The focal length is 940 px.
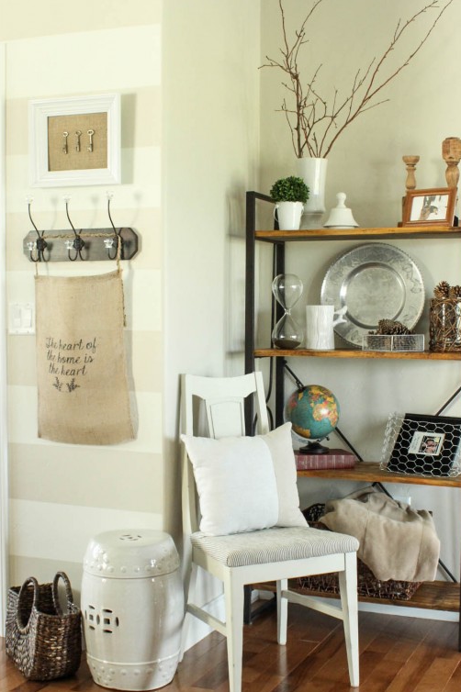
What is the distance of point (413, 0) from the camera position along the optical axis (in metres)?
3.57

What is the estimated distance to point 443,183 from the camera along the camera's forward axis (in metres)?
3.54

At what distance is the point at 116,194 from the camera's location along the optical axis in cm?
311

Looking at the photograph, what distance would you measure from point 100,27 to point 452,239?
1.48 meters

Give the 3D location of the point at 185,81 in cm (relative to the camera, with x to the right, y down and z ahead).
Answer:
(-15, -90, 319)

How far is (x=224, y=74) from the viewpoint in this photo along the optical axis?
11.5 ft

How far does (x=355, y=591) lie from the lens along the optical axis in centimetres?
292

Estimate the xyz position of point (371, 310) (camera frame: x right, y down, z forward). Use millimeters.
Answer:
(542, -136, 3621)

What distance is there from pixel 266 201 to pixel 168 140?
2.49 feet

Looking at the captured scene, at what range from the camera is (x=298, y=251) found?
381 centimetres

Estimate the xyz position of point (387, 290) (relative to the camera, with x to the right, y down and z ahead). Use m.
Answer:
(0.60, -0.21, 3.60)

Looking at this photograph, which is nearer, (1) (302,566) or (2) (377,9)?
(1) (302,566)

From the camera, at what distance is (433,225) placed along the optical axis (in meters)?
3.27

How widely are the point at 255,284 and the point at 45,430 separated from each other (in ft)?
3.52

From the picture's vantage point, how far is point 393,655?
10.4ft

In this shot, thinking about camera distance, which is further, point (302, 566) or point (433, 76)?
point (433, 76)

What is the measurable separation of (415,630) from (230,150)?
191cm

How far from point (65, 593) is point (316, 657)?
0.87 m

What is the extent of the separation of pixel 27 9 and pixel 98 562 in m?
1.86

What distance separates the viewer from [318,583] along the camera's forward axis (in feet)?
11.5
